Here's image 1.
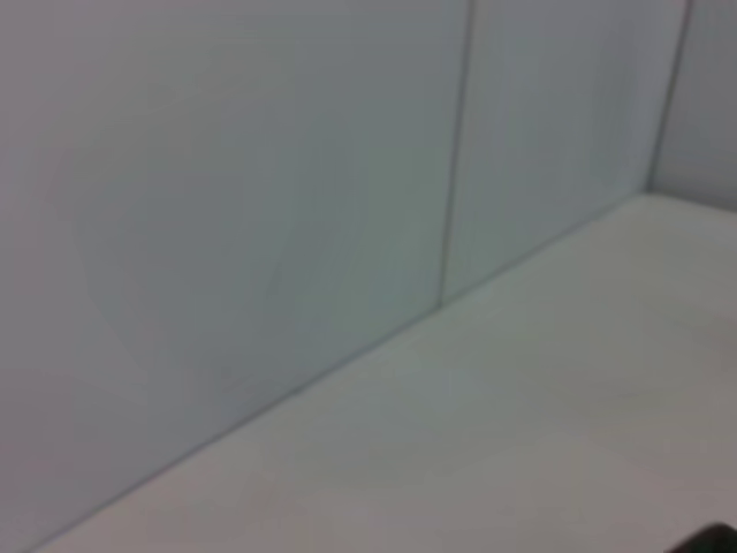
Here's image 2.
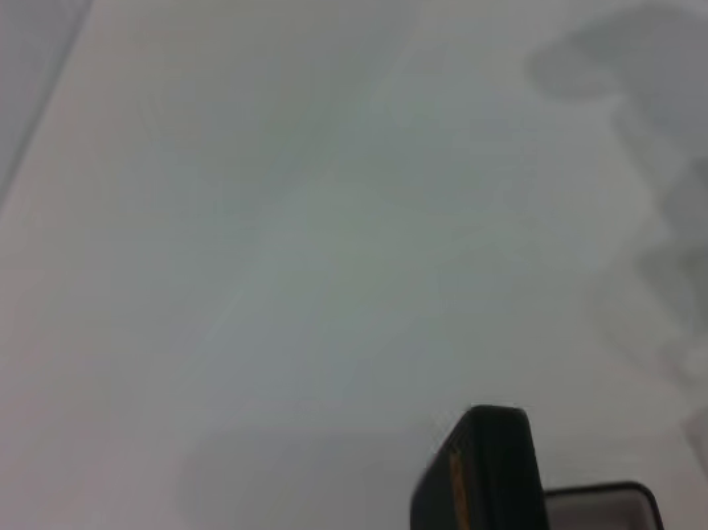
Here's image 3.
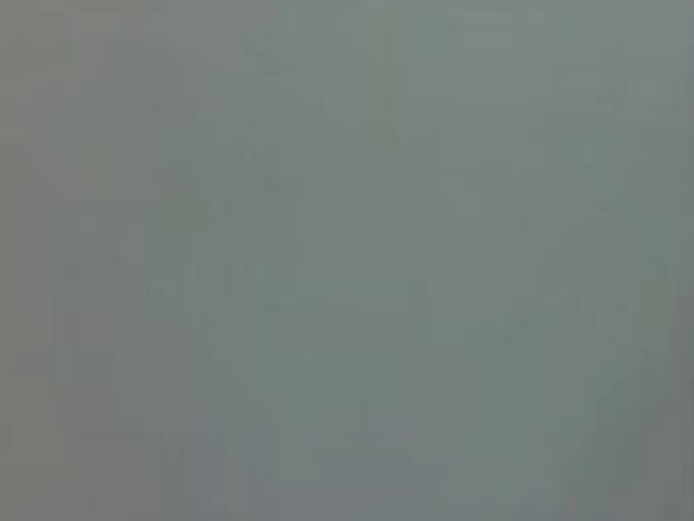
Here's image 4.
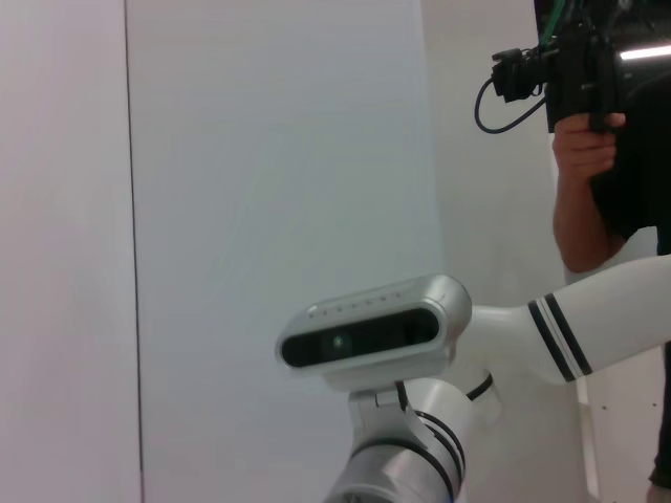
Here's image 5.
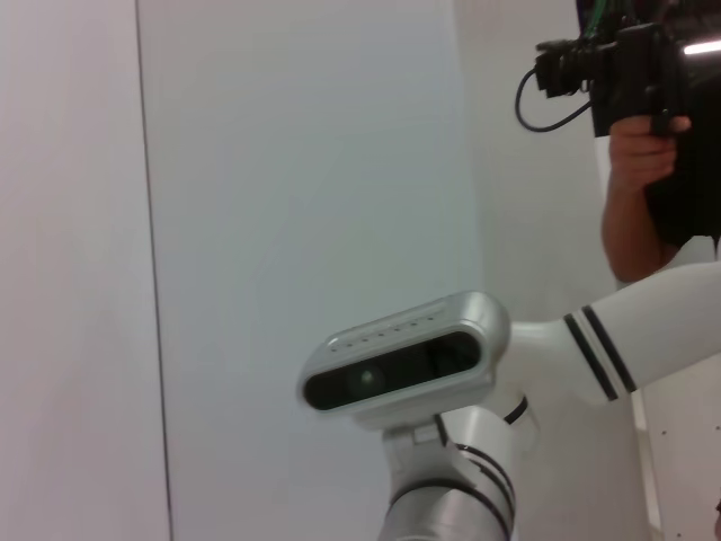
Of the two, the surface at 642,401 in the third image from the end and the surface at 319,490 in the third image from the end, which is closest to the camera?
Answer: The surface at 319,490 in the third image from the end.
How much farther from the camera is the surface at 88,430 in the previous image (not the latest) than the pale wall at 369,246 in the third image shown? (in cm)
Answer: 18.3 cm.
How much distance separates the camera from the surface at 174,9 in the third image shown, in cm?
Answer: 45.4 cm.
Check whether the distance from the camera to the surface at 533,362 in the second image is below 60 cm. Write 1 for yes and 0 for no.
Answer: 1
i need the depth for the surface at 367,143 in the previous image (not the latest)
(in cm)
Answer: 83.4 cm.
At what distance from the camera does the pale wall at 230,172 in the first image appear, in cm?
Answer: 37.0 cm.
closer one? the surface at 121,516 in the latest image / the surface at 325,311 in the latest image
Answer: The surface at 121,516 in the latest image.
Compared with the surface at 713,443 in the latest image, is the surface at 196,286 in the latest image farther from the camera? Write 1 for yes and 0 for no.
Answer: 0
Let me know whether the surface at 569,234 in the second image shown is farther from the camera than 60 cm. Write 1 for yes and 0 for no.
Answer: 0
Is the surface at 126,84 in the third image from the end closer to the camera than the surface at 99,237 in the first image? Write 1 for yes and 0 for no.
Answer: 0
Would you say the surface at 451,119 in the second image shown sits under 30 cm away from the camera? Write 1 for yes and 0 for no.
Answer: 0
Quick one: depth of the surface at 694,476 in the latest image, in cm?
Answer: 178.9 cm.
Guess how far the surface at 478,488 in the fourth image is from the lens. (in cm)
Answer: 151.3 cm.
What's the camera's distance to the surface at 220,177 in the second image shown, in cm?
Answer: 49.2 cm.
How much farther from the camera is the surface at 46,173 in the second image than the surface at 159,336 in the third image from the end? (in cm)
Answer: 8.9 cm.
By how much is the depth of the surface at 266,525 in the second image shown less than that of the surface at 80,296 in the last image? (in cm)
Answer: 32.8 cm.
